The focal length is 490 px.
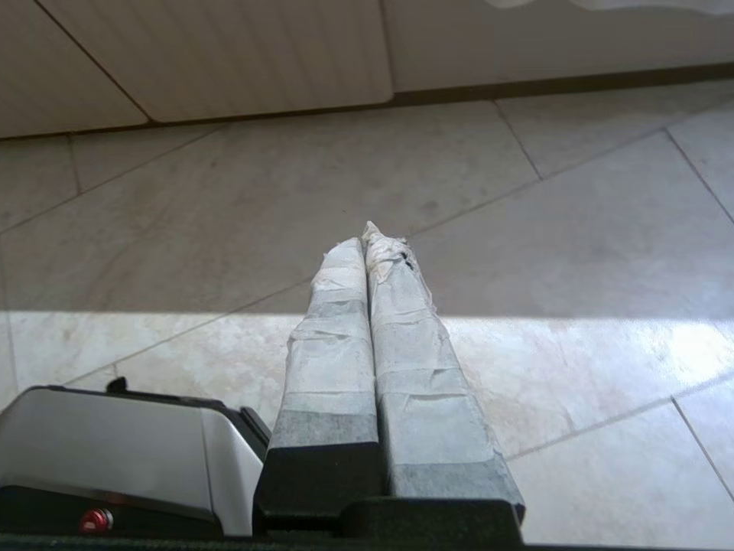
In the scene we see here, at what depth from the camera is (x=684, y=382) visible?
0.659 m

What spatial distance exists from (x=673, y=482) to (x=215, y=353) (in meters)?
0.639

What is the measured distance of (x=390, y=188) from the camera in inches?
31.34

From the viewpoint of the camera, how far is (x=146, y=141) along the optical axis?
35.52 inches

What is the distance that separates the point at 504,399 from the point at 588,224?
0.921 feet

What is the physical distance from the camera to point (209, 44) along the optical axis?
0.661 m

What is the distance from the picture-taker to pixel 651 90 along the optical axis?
784mm

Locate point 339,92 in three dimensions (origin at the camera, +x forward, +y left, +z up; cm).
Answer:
(77.0, 4.4, 28.7)

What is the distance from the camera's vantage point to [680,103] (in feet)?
2.531

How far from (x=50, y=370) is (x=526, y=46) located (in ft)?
2.945

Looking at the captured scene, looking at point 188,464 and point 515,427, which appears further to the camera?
point 515,427

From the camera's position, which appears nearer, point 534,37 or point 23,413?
point 23,413

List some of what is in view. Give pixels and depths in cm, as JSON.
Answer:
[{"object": "cabinet doors", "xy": [177, 54], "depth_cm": 68.1}]

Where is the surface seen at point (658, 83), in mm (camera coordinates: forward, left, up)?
(778, -439, 290)

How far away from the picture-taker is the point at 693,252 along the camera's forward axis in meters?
0.705

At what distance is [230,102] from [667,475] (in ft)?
2.663

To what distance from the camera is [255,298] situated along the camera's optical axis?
0.774m

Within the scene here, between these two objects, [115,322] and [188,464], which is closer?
[188,464]
